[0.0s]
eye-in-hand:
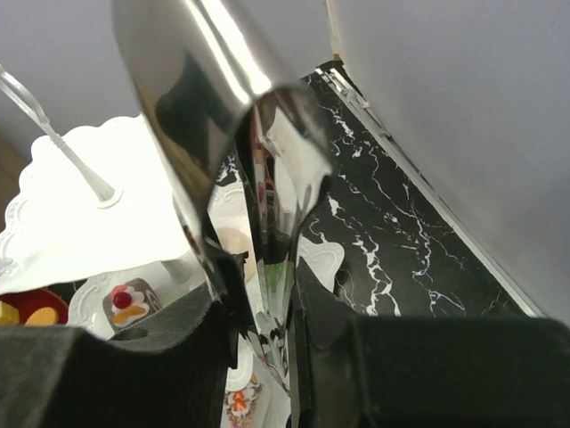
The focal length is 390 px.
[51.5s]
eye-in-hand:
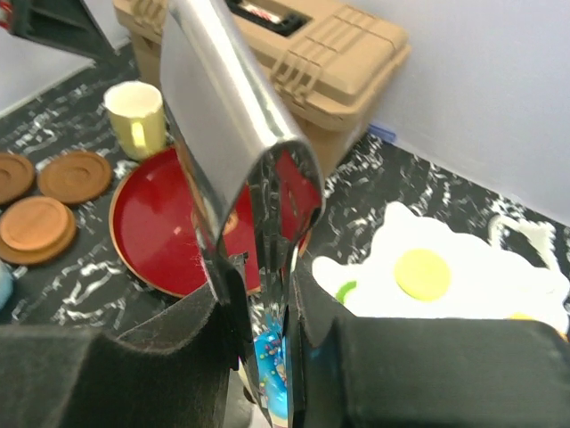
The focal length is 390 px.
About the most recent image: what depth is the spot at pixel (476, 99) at approx. 0.650 metres
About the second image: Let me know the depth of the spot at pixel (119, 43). approx. 0.855 metres
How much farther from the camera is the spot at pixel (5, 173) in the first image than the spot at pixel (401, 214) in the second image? 0.254 metres
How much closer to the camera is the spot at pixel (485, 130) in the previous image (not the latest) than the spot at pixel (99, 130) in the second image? 0.322 metres
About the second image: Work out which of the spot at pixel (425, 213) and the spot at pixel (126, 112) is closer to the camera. the spot at pixel (126, 112)
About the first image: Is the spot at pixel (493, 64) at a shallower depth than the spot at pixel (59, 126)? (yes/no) yes
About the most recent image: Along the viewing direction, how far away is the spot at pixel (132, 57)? approx. 0.831 metres
